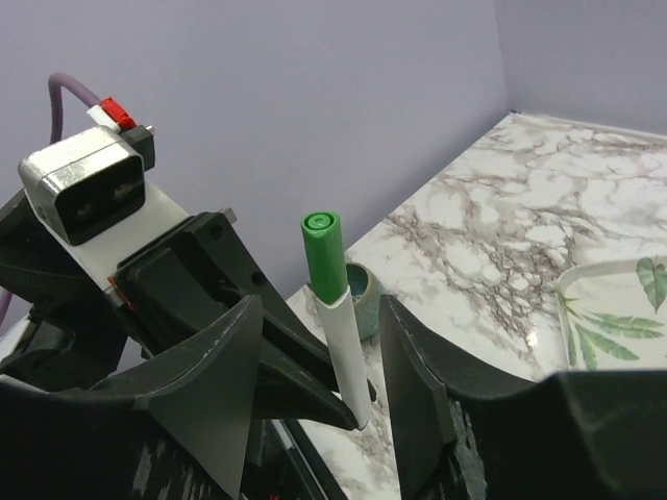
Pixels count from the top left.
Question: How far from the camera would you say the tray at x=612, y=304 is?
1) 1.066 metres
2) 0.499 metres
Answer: 2

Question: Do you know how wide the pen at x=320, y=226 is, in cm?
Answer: 1.2 centimetres

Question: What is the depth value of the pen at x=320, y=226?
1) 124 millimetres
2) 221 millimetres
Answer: 1

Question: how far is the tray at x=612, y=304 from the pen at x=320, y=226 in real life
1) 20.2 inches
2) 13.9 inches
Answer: 1

